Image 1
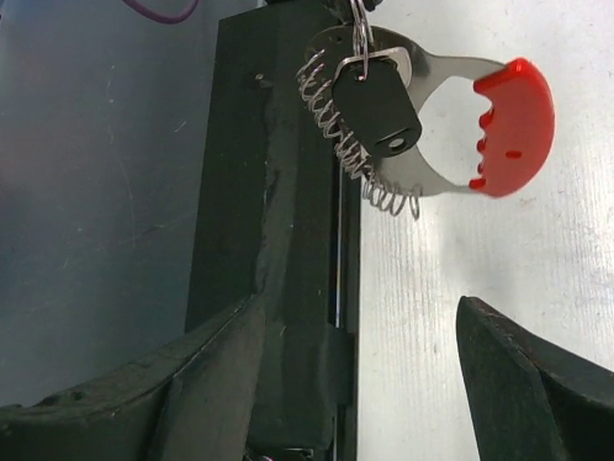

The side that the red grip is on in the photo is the right.
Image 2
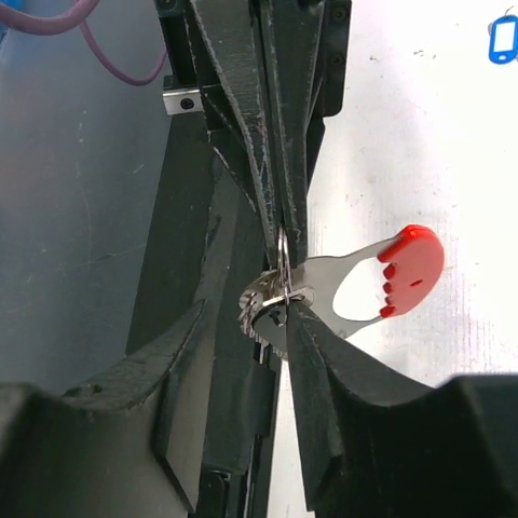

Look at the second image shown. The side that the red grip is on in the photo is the right.
